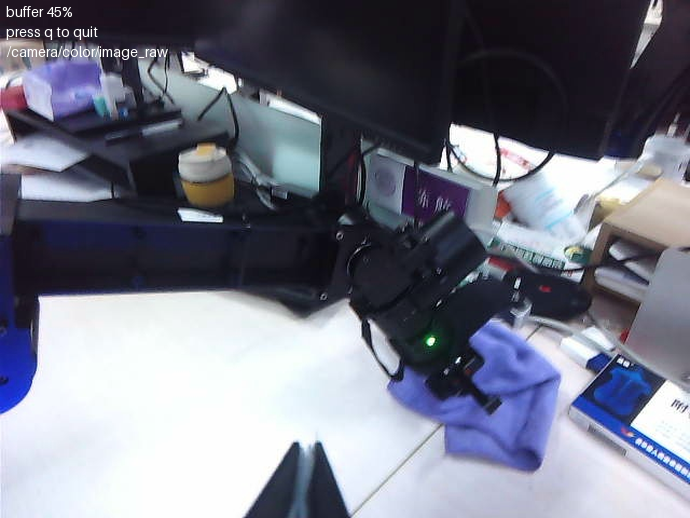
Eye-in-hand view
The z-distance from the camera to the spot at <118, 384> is 56.0 cm.
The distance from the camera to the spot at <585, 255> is 67.2 cm.
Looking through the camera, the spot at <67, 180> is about 99.1 cm away.
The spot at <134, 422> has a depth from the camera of 51.7 cm.
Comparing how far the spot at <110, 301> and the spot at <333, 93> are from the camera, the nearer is the spot at <333, 93>.
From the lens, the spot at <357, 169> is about 69.2 cm away.
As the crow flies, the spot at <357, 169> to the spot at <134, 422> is 41.8 cm.
